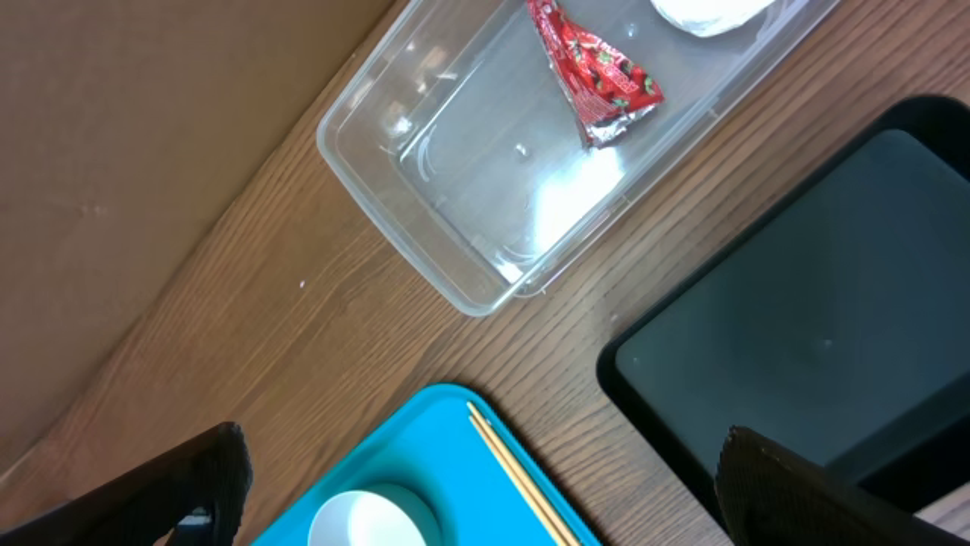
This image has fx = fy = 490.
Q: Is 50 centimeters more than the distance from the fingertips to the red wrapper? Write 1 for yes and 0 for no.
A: 1
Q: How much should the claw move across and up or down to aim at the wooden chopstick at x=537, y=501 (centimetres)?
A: right: 4.5 / down: 26.6
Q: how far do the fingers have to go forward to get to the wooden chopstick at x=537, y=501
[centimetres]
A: 21.5
